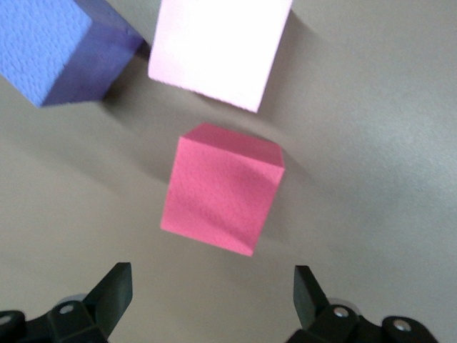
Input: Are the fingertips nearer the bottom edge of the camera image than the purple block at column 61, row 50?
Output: yes
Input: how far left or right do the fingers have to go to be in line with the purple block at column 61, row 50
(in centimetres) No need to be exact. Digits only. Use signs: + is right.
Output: -8
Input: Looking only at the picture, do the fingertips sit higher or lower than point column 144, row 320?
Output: higher
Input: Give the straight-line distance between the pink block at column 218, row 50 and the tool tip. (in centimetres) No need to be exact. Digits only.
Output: 13
